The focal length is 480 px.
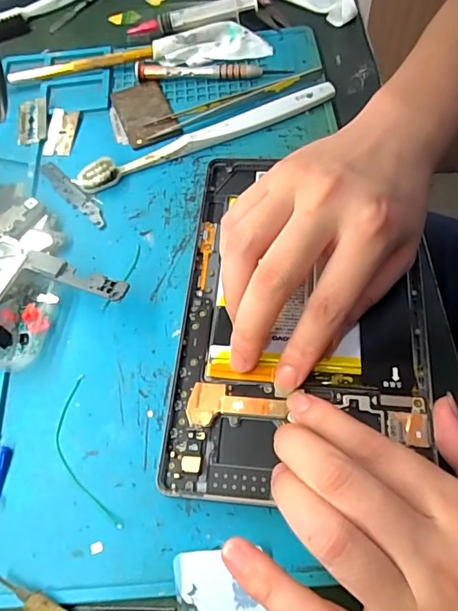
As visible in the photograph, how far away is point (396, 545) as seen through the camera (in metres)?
0.17

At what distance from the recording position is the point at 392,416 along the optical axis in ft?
0.75

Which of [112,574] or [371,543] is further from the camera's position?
[112,574]

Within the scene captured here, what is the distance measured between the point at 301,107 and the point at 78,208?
0.540 ft

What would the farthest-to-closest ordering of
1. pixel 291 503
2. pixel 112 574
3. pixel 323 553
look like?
1. pixel 112 574
2. pixel 291 503
3. pixel 323 553

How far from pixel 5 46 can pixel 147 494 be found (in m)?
0.37

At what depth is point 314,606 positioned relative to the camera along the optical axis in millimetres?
166

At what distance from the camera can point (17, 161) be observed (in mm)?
329

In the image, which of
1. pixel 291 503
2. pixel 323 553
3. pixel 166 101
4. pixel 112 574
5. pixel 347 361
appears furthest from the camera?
pixel 166 101

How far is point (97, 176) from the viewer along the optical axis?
307mm

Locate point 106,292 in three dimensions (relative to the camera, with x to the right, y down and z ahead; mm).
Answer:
(-66, -7, 256)

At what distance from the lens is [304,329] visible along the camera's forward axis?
0.742 ft

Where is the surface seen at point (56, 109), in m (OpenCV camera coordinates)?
(-0.126, -0.143, 0.347)

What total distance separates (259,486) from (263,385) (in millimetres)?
48

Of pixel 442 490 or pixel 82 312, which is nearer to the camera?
pixel 442 490

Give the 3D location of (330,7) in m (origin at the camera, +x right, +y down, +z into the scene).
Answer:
(0.079, -0.234, 0.373)

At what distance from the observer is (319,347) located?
0.23 metres

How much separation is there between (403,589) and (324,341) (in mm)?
103

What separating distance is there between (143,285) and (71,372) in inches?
2.47

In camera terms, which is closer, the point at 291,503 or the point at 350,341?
the point at 291,503

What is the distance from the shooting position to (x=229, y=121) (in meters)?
0.32

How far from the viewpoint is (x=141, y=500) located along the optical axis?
8.95 inches

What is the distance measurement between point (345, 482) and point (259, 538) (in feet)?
0.21
